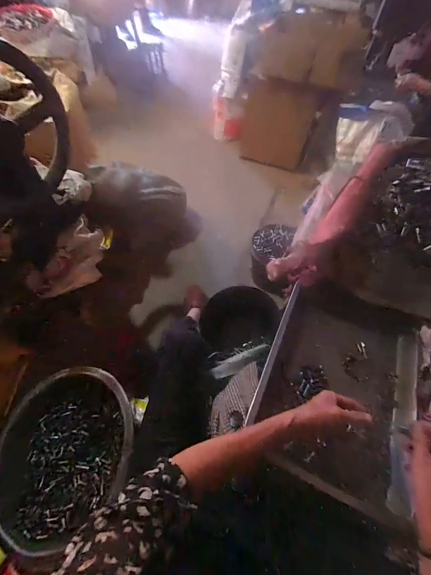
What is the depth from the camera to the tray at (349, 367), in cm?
55.0
